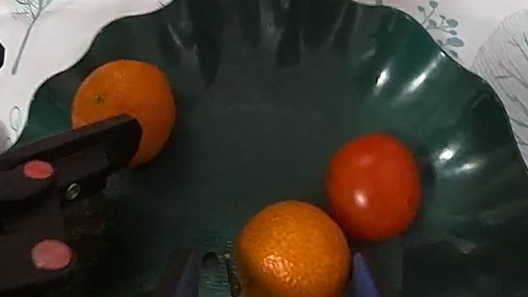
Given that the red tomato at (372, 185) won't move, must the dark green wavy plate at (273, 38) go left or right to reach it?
Right.
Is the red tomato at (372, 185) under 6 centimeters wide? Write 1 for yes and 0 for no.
1
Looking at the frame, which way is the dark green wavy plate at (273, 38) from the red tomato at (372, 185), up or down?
Up.
